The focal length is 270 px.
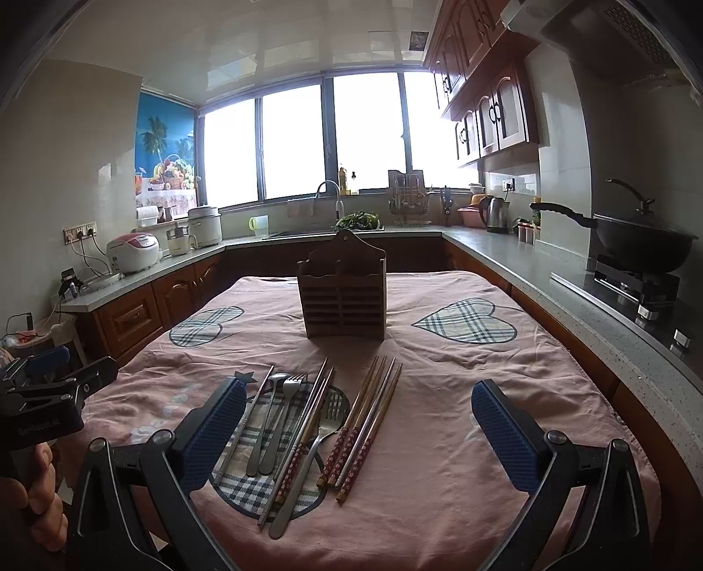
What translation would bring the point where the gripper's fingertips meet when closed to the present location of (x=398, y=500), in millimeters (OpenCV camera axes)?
(34, 134, 55)

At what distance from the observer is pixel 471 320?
0.49m

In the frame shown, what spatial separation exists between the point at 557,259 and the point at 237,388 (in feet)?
3.41

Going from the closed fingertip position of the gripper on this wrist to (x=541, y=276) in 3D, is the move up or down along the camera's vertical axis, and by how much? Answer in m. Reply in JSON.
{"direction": "up", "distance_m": 0.100}

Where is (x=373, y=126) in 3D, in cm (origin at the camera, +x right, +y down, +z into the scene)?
(13.9, -152.0, 199.9)

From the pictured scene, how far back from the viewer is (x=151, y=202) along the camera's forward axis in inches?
63.05

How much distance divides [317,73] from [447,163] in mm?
1452

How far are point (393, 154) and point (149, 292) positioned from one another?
207.3 centimetres

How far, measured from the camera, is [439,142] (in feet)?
6.51

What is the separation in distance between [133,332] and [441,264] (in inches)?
65.77

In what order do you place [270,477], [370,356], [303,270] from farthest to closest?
[303,270] → [370,356] → [270,477]

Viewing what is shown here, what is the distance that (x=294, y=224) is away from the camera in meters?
2.12

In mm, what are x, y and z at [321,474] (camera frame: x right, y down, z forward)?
(-33, 161, 213)

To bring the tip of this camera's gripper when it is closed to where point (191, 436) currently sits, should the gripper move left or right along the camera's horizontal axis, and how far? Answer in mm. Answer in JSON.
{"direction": "left", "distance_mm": 53}

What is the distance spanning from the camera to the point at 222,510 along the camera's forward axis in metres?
0.16

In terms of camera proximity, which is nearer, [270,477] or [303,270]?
[270,477]

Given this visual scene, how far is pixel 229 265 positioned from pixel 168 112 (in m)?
1.65

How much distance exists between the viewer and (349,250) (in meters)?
0.49

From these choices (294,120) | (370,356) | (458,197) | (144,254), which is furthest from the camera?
(294,120)

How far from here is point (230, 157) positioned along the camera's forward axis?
85.12 inches

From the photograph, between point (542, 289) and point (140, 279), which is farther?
point (140, 279)

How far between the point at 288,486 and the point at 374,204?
205.3 centimetres

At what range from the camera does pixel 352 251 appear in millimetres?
486

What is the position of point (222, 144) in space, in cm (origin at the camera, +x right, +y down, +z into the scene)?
(-133.3, -156.1, 211.4)

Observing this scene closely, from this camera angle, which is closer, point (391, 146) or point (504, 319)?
point (504, 319)

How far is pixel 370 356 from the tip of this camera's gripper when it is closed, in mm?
289

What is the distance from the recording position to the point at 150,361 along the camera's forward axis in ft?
1.30
